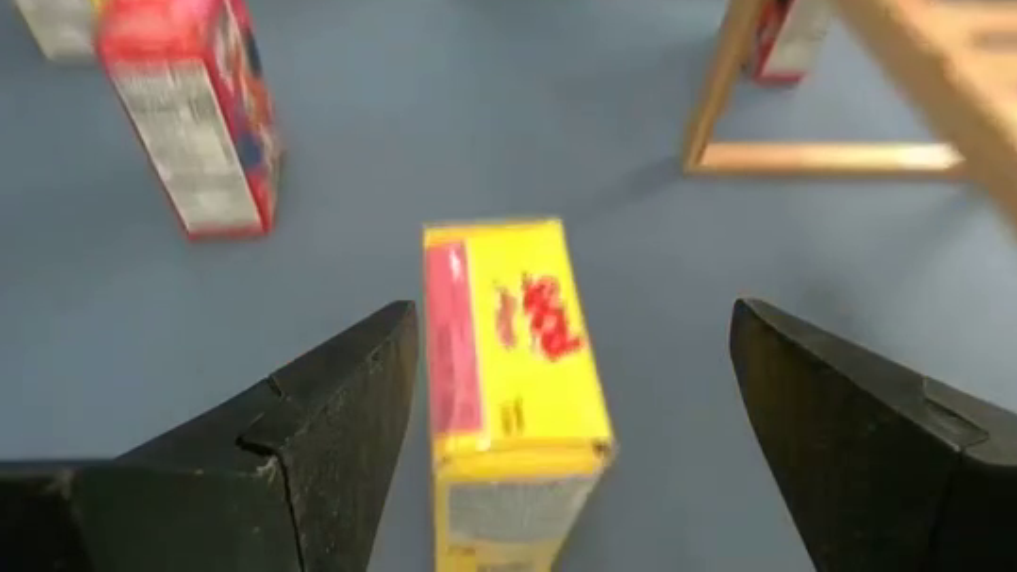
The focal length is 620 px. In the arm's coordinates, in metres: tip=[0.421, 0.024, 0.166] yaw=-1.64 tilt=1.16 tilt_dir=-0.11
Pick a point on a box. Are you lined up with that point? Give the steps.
Box: pixel (521, 427)
Going straight down, the gripper lands at: (560, 456)
Error right in the image ≈ -0.008 m
Error up in the image ≈ 0.005 m
Image right, in the arm's axes = (cos(yaw), sin(yaw)) = (cos(-1.64), sin(-1.64)) = (-0.069, -0.998)
Image up, in the arm's axes = (-sin(yaw), cos(yaw)) = (0.998, -0.069)
Move = error right × image right + error up × image up = -0.008 × (-0.069, -0.998) + 0.005 × (0.998, -0.069) = (0.006, 0.008) m
Target = tip + move = (0.421, 0.024) + (0.006, 0.008) = (0.427, 0.032) m
Length of the move = √(0.006² + 0.008²) = 0.010 m
Lined up (within 0.02 m)? 0.010 < 0.02, so yes
